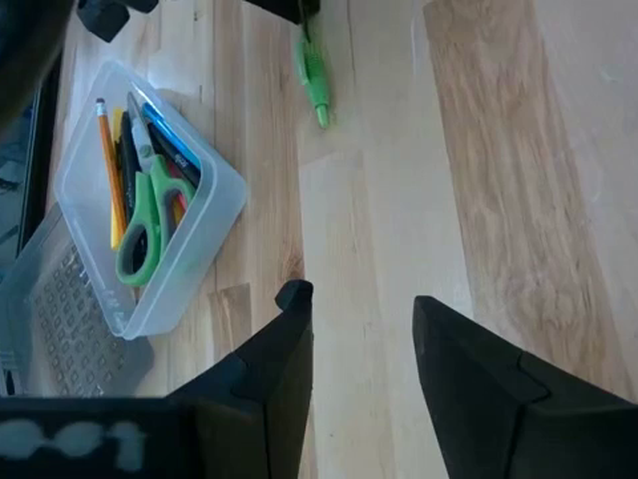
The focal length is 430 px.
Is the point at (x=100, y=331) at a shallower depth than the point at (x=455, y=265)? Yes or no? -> No.
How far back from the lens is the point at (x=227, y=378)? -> Approx. 6.5 cm.
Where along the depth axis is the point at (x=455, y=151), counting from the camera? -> Approx. 18.7 cm.
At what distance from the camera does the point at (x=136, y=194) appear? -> Approx. 32.3 cm.
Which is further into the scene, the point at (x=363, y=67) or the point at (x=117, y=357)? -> The point at (x=117, y=357).
